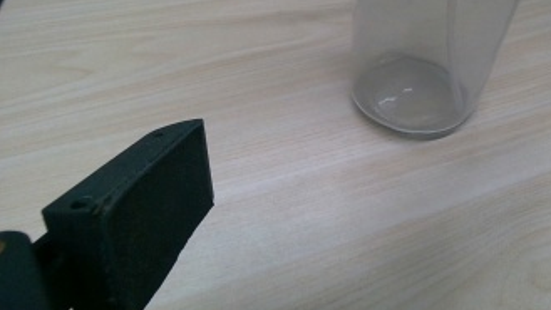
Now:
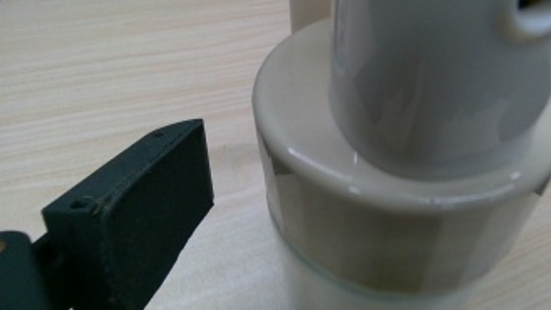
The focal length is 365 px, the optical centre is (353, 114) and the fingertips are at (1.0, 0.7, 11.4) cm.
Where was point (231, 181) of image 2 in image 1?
[289, 33]
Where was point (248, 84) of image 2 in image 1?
out of view
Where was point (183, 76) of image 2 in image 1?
out of view
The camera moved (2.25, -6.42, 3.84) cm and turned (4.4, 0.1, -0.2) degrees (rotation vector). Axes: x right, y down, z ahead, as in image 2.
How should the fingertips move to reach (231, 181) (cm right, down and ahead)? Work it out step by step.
Same point in image 1: (289, 33)
Lens distortion: small
With the camera's turn undone = (289, 33) rotated by (-4.4, -0.1, 0.2) degrees = (289, 62)
Parallax in y = 62 - 181 = -119 px
Pixels from centre = 62 - 114 = -52 px
Depth = (focal length × move down - pixels from centre × move ahead) / parallax = (365 × (-6.42) - (-52) × 3.84) / (-119) = (-2343.3 - (-199.68)) / (-119) = -2143.62 / (-119) = 18.0 cm
Right of the camera = (x - centre x) × depth / focal length = (231 - 353) × 18.0 / 365 = -6.0 cm
Down from the camera = (y - centre y) × depth / focal length = (181 - 114) × 18.0 / 365 = 3.3 cm
Offset = (right, down, depth) - fingertips = (-6.0, 3.3, 18.0) - (1.0, 0.7, 11.4) = (-7.0, 2.6, 6.6) cm
Is that point where the fingertips would close? no
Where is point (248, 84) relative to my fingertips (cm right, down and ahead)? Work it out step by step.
Same point in image 1: out of view, so can't triangulate
Depth ≈ 23.5 cm
Right of the camera = (x - centre x) × depth / focal length = (248 - 353) × 23.5 / 365 = -6.8 cm
Down from the camera = (y - centre y) × depth / focal length = (84 - 114) × 23.5 / 365 = -1.9 cm
Offset = (right, down, depth) - fingertips = (-6.8, -1.9, 23.5) - (1.0, 0.7, 11.4) = (-7.8, -2.6, 12.1) cm
Is that point where the fingertips would close? no
